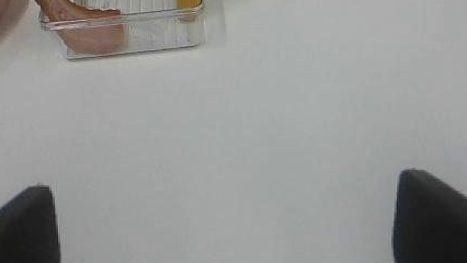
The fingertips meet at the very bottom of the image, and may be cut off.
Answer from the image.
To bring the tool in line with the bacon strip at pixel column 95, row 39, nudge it left.
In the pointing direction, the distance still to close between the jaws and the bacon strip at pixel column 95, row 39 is 341 millimeters.
